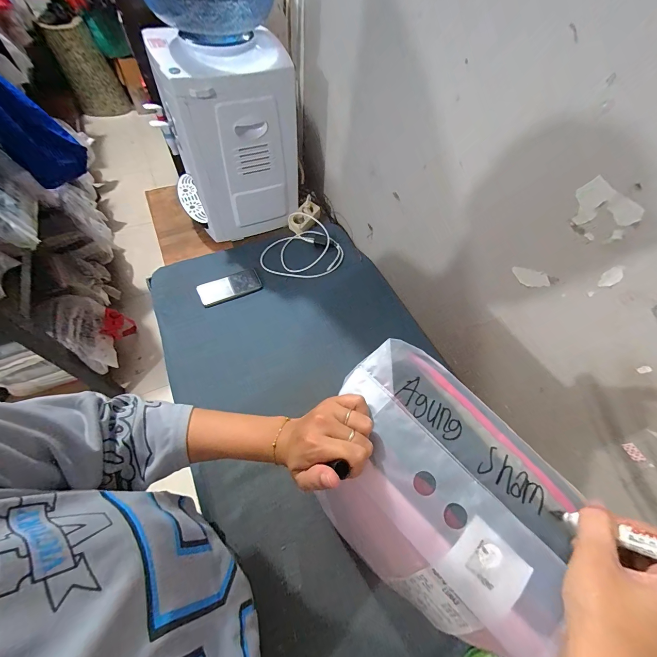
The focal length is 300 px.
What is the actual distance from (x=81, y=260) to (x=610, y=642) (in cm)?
189.2

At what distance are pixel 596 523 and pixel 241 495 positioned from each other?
20.52 inches

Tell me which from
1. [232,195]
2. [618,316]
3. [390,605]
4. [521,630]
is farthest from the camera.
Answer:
[232,195]

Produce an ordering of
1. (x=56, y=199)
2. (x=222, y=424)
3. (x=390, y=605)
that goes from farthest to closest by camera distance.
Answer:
(x=56, y=199) > (x=390, y=605) > (x=222, y=424)

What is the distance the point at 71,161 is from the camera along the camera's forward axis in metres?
1.048

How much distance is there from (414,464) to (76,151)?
1.406 m

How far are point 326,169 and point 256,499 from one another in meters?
0.968

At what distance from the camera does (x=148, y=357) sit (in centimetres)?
160.0

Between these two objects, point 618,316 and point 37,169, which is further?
point 37,169

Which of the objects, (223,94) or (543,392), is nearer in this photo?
(543,392)

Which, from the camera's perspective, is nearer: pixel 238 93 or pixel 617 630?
pixel 617 630

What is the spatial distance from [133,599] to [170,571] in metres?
0.043

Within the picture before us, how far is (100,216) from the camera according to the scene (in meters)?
1.684

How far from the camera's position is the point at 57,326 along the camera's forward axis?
1123 mm

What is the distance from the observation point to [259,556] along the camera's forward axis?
0.516 meters

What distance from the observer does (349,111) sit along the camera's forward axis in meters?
0.796

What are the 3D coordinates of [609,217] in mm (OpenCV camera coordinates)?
(325, -128, 349)

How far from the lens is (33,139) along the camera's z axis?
985 millimetres

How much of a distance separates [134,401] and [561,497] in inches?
17.83

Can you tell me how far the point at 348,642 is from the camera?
18.48 inches

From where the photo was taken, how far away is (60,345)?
3.557 ft

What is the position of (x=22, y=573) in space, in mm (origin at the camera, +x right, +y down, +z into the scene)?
(-175, 140, 173)

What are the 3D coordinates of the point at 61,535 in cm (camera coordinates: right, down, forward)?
(-17.6, 13.6, 19.9)
